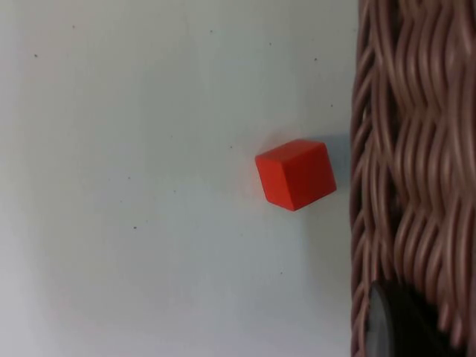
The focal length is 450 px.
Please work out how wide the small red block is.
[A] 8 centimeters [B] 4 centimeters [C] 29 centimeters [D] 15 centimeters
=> B
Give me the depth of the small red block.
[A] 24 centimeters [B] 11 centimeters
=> A
